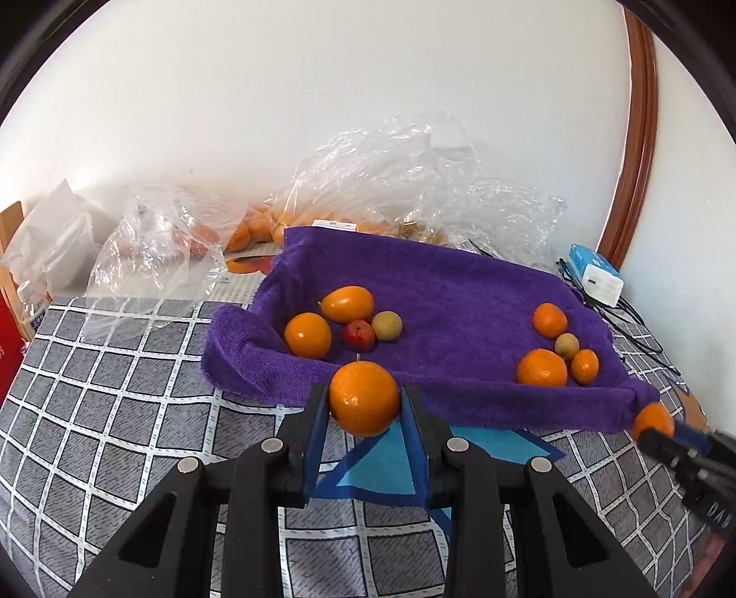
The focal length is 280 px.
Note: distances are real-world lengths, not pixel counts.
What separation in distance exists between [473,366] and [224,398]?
183 millimetres

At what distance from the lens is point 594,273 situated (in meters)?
0.361

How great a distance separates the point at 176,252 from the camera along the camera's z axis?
9.32 inches

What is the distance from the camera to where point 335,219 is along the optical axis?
34.1 centimetres

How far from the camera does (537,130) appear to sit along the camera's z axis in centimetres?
34.6

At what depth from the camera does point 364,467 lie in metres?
0.143

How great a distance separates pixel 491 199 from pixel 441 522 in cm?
39.8

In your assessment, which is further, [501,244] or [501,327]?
[501,244]

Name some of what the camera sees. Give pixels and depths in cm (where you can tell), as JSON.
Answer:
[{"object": "checked sheet", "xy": [115, 414]}, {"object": "small orange", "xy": [364, 398], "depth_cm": 10.6}, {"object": "purple towel", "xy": [460, 295], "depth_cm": 29.7}]

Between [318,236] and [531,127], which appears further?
[531,127]

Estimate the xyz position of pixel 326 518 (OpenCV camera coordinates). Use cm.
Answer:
(-1.8, 10.0, 11.6)

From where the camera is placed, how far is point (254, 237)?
1.124 feet

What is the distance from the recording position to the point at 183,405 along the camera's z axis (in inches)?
5.87

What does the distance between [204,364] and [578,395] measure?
10.18 inches

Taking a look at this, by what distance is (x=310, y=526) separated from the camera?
11.2 cm

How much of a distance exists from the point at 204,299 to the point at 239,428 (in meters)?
0.137

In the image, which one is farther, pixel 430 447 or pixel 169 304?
pixel 169 304

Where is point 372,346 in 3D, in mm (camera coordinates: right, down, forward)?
(7, 21, 214)
